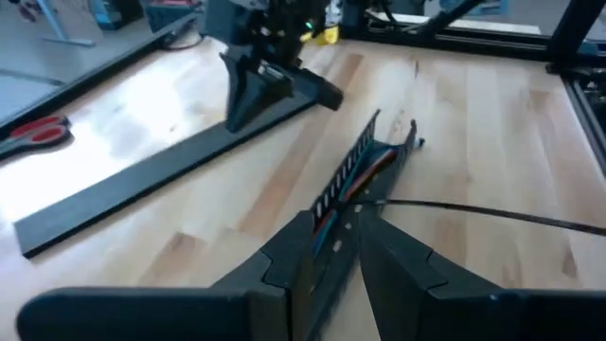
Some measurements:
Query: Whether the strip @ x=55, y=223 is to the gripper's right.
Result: Nope
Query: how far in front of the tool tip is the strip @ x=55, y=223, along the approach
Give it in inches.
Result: 6.9
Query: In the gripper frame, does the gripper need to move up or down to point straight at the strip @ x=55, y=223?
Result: down
